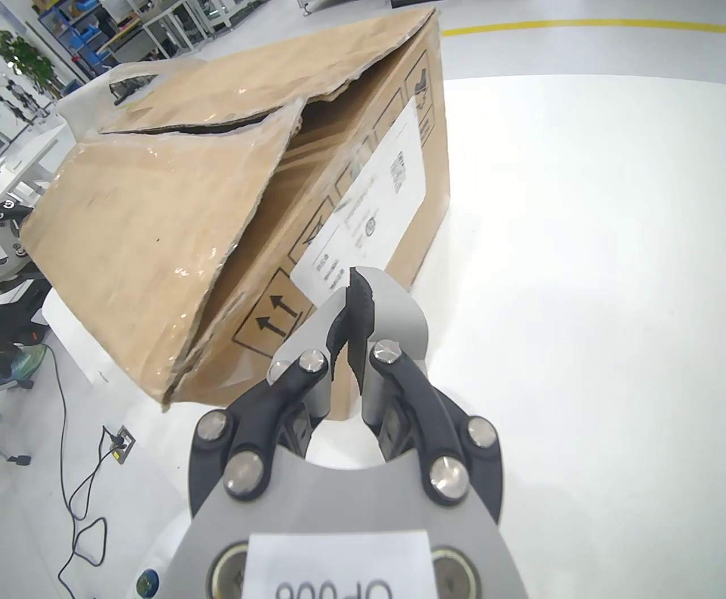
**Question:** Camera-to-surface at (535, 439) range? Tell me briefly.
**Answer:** The surface at (535, 439) sits 6.6 inches from the camera.

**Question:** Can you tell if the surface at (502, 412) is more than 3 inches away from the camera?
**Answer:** yes

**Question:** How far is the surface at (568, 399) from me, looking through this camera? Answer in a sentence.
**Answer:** In this image, the depth of the surface at (568, 399) is roughly 6.8 inches.

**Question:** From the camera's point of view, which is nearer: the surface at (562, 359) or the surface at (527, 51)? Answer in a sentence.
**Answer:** In this photo, of the surface at (562, 359) and the surface at (527, 51), the one closer to the camera is the surface at (562, 359).

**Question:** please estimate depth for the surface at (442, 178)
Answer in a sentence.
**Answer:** The surface at (442, 178) appears at a camera distance of 9.4 inches.

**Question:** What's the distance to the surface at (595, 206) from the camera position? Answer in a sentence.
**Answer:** Measured from the camera, the surface at (595, 206) is 8.9 inches away.

